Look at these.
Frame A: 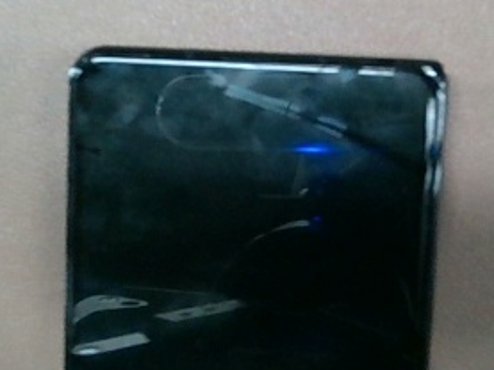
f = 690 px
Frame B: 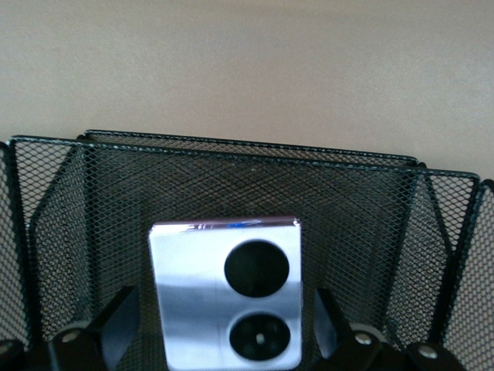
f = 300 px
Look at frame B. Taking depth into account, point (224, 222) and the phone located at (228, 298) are 0.036 m apart.
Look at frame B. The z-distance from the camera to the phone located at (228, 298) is 0.136 m.
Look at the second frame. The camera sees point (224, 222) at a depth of 0.130 m.
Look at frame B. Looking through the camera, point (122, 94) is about 0.206 m away.
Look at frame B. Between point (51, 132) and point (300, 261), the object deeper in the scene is point (51, 132).
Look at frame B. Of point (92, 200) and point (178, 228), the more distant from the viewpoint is point (92, 200).
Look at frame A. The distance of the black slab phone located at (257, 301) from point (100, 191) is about 0.037 m.
